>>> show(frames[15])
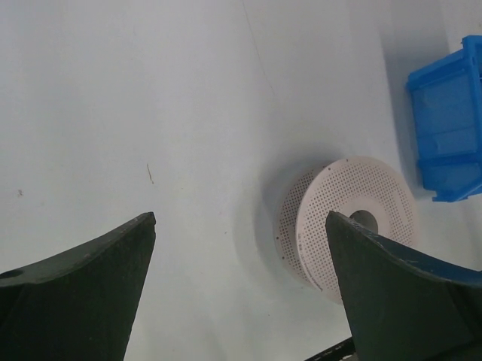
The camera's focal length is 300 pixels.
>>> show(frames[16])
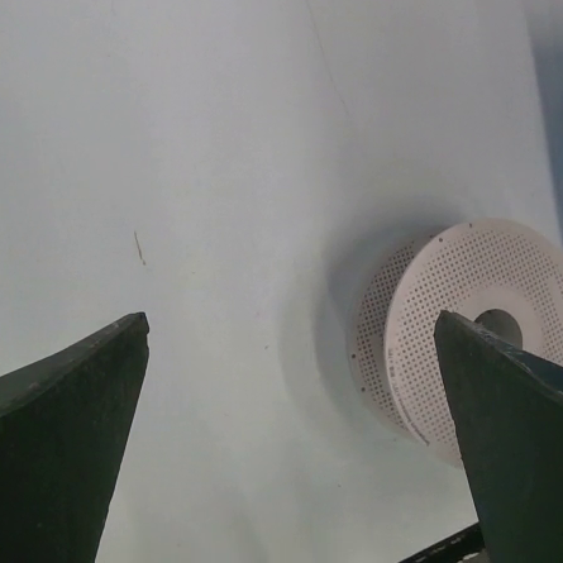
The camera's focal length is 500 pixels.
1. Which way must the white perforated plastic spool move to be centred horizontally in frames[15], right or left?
left
